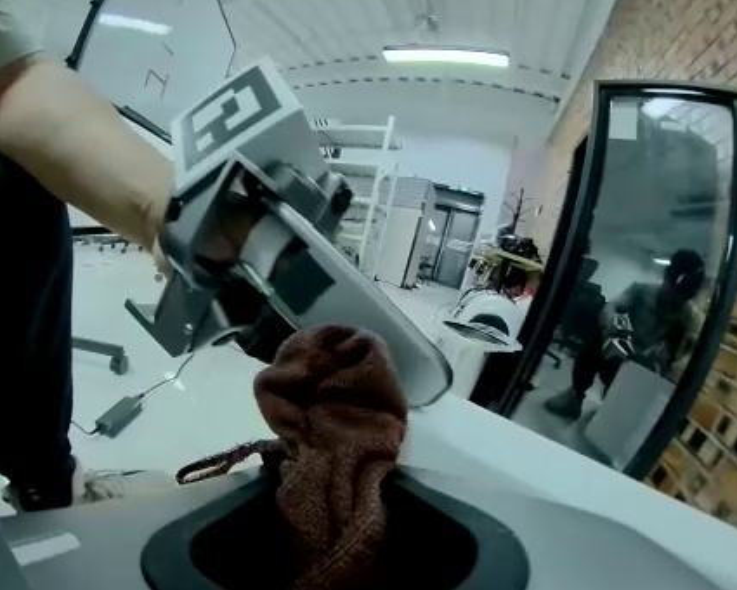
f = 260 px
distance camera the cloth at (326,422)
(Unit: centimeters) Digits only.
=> 8.2
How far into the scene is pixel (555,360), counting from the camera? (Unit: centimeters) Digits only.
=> 54.4
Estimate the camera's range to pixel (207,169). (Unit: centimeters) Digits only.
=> 10.1
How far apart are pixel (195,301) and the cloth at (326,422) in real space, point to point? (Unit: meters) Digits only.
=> 0.090
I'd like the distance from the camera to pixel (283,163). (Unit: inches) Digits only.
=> 4.5
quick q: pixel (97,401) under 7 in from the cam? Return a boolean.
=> false
